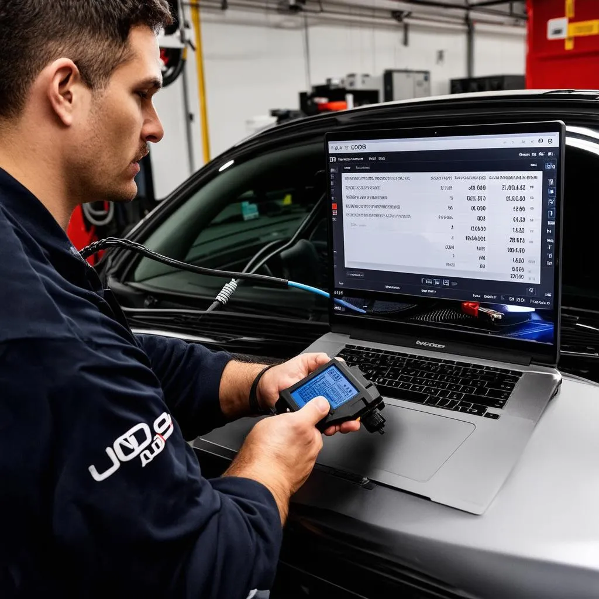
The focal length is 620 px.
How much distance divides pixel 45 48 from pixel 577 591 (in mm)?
793

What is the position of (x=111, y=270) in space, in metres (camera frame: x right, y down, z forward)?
(-0.50, -0.08, 1.66)

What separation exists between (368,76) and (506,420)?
5564mm

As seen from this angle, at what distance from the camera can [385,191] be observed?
105cm

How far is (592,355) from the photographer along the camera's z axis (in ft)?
3.44

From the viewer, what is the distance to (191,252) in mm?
1750

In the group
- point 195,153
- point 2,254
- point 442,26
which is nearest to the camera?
point 2,254

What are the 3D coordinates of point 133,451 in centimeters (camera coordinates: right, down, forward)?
(-16, 14, 59)

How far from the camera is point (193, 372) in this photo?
3.36 feet

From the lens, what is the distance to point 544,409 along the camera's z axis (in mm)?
875

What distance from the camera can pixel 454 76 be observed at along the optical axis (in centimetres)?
971

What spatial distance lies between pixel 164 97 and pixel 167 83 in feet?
1.92

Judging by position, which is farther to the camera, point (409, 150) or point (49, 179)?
point (409, 150)

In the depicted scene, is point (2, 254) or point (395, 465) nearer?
point (2, 254)

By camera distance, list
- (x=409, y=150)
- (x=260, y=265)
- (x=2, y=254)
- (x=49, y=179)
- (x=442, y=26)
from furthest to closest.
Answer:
(x=442, y=26), (x=260, y=265), (x=409, y=150), (x=49, y=179), (x=2, y=254)

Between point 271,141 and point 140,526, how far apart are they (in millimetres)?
1164

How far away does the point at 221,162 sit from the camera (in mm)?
1657

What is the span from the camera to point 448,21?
932 centimetres

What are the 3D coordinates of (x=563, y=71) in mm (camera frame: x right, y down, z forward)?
(1265, -1091, 2992)

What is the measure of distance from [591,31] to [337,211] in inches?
95.2

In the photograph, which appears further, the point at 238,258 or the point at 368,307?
the point at 238,258

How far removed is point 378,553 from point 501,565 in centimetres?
13

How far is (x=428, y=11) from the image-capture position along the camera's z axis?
28.7 ft
